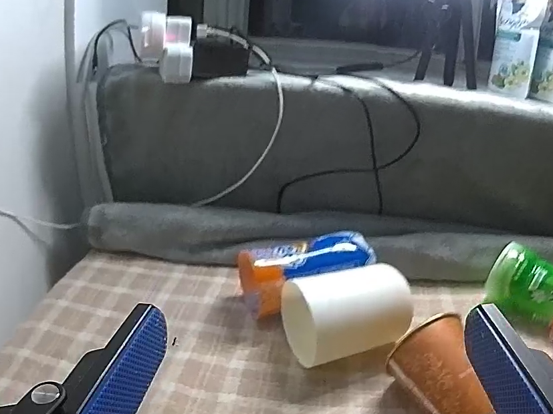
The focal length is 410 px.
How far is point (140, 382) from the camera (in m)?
0.09
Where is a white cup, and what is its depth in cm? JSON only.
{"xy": [336, 316], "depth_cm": 30.1}
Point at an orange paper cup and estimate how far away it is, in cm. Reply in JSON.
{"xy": [429, 364], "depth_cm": 26.6}
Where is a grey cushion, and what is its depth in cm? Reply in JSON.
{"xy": [492, 162], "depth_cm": 44.5}
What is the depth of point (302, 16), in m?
1.15
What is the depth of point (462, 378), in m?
0.25
